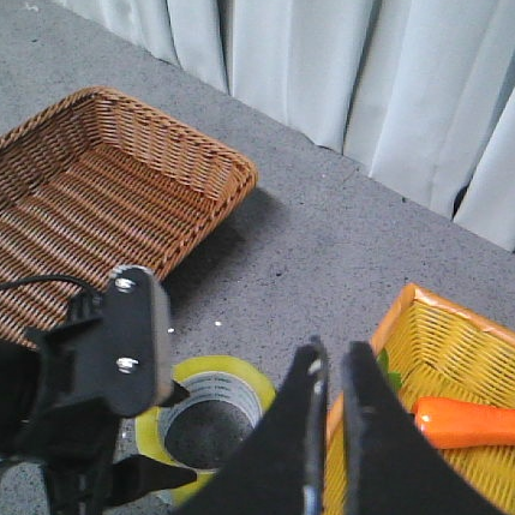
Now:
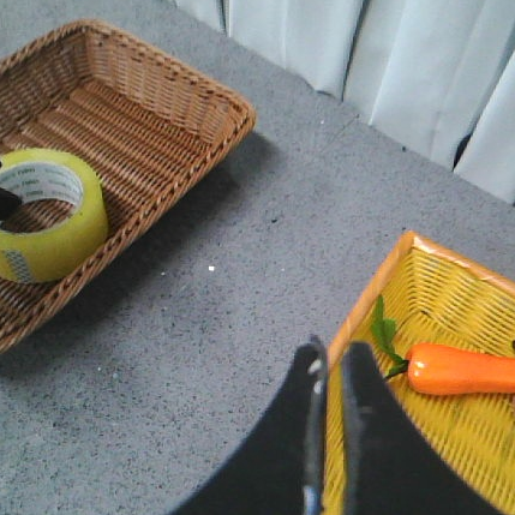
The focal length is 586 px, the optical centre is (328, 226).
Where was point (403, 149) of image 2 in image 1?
[403, 200]
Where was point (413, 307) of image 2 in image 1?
[417, 359]
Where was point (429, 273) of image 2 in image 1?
[431, 324]
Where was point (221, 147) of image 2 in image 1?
[225, 205]
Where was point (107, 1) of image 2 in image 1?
[116, 67]
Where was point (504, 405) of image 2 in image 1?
[511, 457]
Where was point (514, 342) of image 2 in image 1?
out of view
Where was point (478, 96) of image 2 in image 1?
[473, 150]
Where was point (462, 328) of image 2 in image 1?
[467, 379]
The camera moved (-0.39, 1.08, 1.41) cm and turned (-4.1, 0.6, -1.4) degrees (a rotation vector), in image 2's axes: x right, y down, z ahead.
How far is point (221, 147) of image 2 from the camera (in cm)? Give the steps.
In image 1: (225, 205)
Lens distortion: small
Corrected for the turn = (225, 205) rotated by (4.1, -0.6, 1.4) degrees = (219, 160)
Shift in y = 160 − 147 = 13 px
Pixels from centre = 160 − 226 = -66 px
Depth = (focal length × move down − pixels from centre × move ahead) ÷ shift = (586 × 1.08 − (-66) × 1.41) ÷ 13 = (632.88 − (-93.06)) ÷ 13 = 725.94 ÷ 13 = 55.8 cm
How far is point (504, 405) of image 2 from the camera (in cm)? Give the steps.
In image 1: (511, 457)
Lens distortion: small
Corrected for the turn = (511, 457) rotated by (4.1, -0.6, 1.4) degrees = (495, 413)
Shift in x = 495 − 504 = -9 px, too small to triangulate
Depth by eye ≈ 50.1 cm
